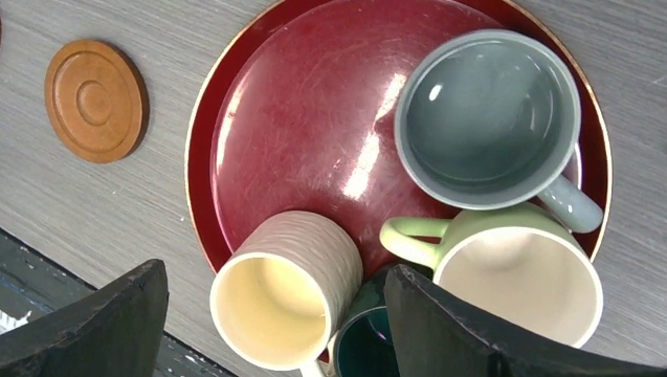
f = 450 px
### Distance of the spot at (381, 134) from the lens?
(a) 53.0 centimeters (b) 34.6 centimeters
(b)

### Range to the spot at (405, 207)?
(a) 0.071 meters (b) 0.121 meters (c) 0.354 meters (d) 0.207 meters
(c)

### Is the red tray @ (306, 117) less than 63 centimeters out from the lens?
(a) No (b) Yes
(b)

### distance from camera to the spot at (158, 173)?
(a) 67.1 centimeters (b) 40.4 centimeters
(b)

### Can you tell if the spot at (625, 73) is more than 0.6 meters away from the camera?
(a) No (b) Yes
(a)

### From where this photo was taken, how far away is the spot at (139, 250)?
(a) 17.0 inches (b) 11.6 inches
(a)

